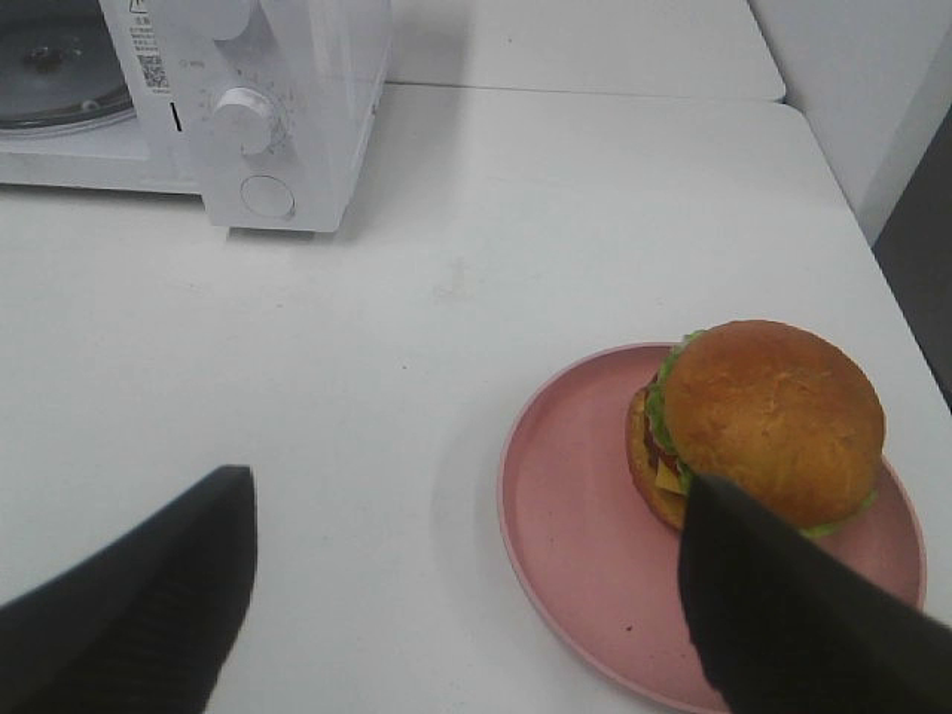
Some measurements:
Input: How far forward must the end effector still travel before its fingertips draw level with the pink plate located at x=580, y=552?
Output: 20.8 cm
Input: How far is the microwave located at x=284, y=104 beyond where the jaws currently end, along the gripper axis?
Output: 37.6 cm
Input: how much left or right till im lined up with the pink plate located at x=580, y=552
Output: right by 5.7 cm
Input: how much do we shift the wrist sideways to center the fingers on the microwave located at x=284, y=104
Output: left by 10.9 cm
